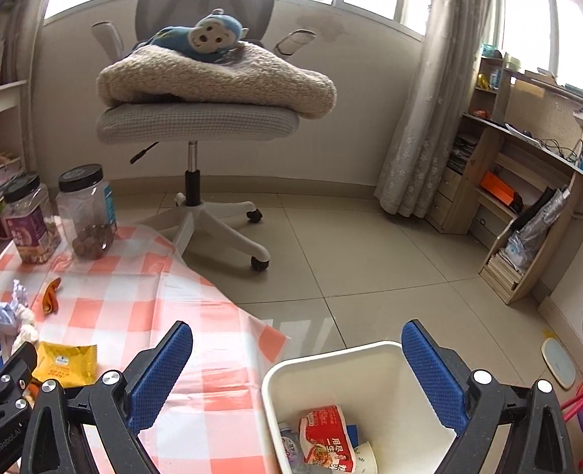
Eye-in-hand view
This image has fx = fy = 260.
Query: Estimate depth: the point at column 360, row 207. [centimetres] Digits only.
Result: 139.7
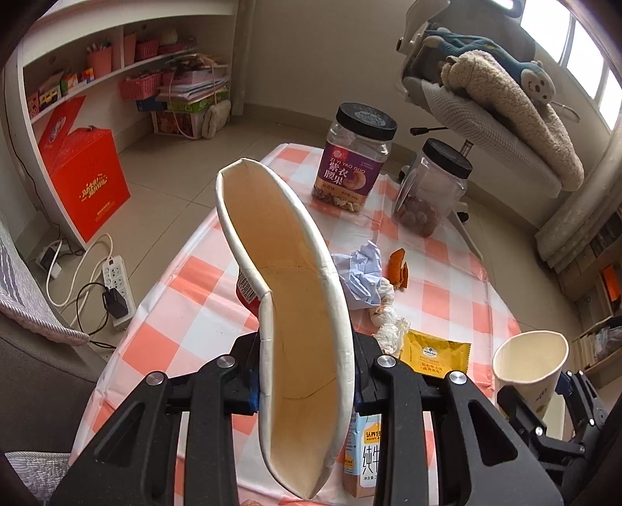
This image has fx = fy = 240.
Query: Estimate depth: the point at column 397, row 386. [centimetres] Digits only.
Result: 6.1
